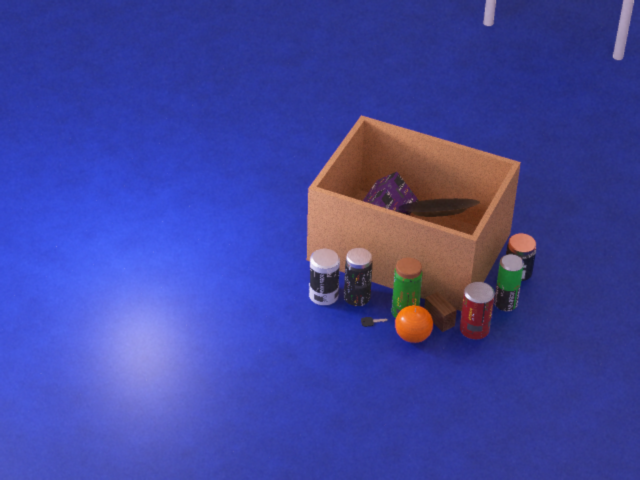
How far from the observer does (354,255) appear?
3313 mm

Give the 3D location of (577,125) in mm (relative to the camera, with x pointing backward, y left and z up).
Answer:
(-3899, -674, 300)

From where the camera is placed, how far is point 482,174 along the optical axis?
348.4 centimetres

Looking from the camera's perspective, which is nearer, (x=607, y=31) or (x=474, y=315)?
(x=474, y=315)

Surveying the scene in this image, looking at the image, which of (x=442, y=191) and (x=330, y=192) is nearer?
(x=330, y=192)

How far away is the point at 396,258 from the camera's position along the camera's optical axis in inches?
132.40

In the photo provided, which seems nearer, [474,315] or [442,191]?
[474,315]

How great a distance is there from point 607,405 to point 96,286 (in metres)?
1.175

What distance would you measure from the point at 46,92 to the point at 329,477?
148.0 cm

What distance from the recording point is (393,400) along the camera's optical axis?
3.175 metres

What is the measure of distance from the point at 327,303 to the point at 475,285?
1.129ft

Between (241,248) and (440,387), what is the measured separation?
2.032ft

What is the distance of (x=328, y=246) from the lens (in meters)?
3.433

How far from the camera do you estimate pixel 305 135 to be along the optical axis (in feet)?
12.605

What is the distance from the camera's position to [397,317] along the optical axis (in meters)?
3.282

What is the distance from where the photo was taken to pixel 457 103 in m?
3.958

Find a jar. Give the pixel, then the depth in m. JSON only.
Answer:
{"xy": [406, 284], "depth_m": 3.267}

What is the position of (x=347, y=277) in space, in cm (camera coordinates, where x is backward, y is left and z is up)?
(-333.3, -6.1, -8.4)
